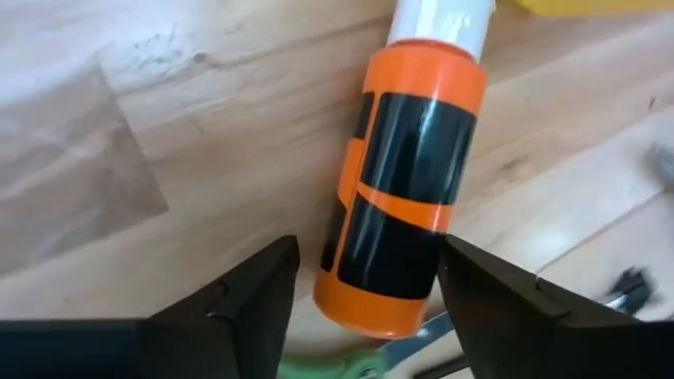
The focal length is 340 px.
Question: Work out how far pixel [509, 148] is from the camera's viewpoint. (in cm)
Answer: Pixel [509, 148] sits about 13.8cm away.

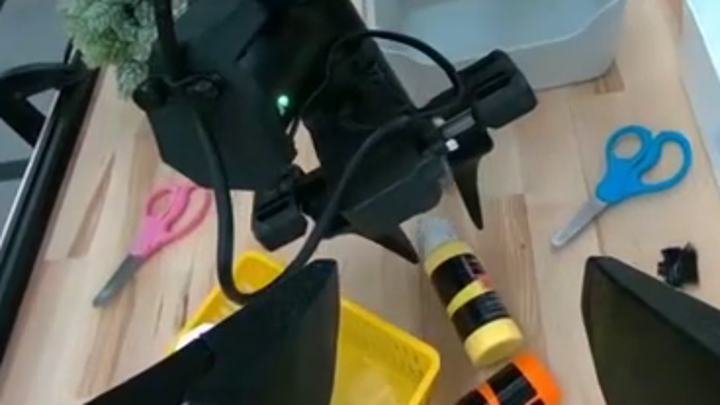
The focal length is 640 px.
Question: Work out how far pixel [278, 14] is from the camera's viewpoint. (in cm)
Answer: Pixel [278, 14] sits about 27.0cm away.

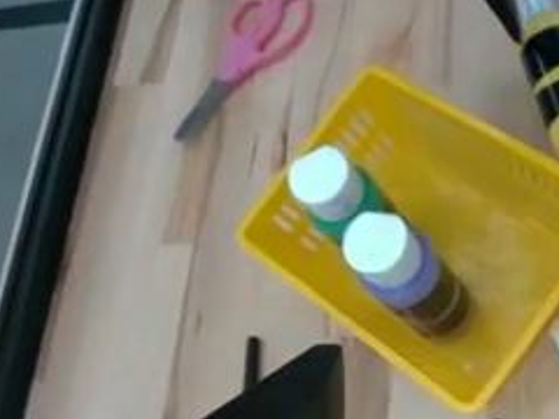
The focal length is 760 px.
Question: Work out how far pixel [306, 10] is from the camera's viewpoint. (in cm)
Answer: Pixel [306, 10] sits about 49.4cm away.

